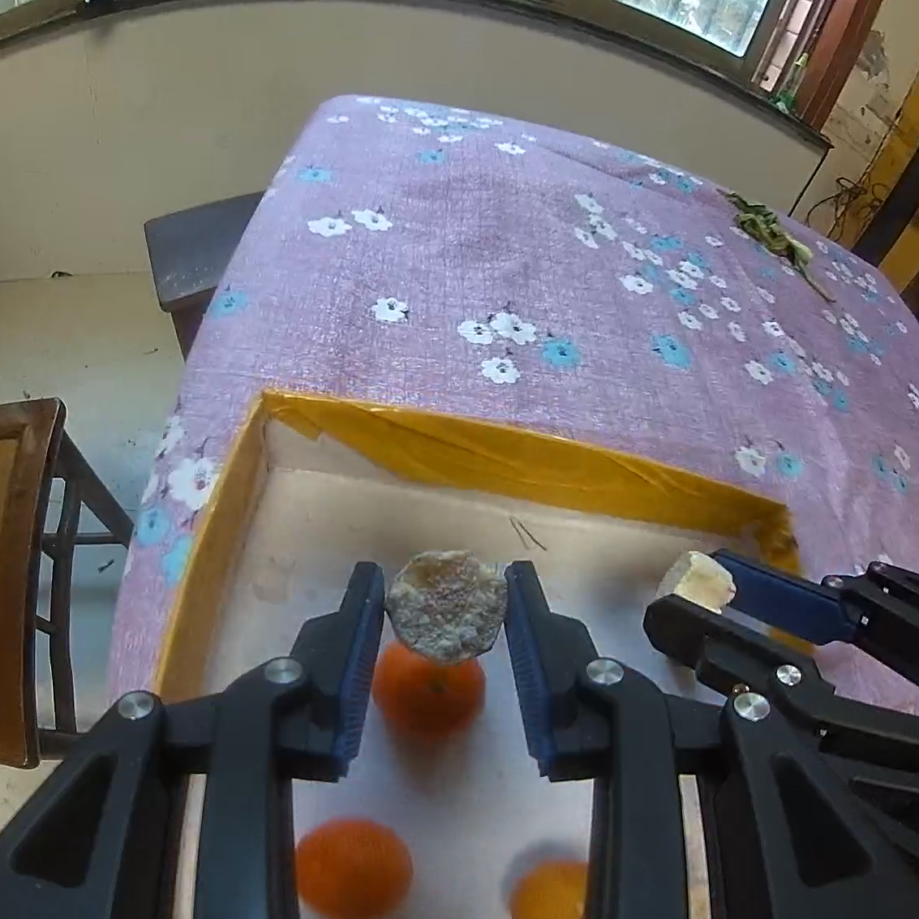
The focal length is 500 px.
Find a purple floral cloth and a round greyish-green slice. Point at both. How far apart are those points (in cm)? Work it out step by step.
Purple floral cloth: pixel (428, 255), depth ≈ 29.6 cm
Round greyish-green slice: pixel (446, 603), depth ≈ 11.2 cm
Offset across the image ≈ 15.6 cm
Depth offset = 29.6 - 11.2 = 18.4 cm
Total distance = √(offset across the image² + depth offset²) = √(15.6² + 18.4²) = 24.1 cm
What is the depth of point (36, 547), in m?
0.40
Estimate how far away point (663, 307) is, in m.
0.32
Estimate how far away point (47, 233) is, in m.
1.06
